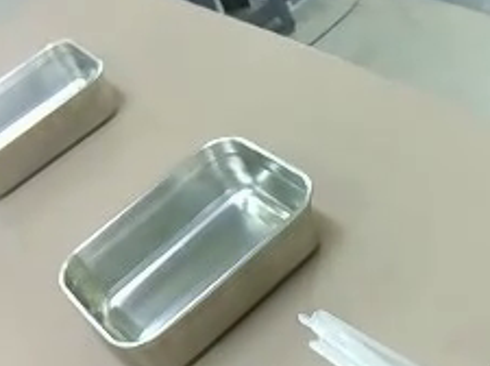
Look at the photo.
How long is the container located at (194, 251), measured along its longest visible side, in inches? 7.5 inches
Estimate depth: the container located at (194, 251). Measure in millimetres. 638 millimetres
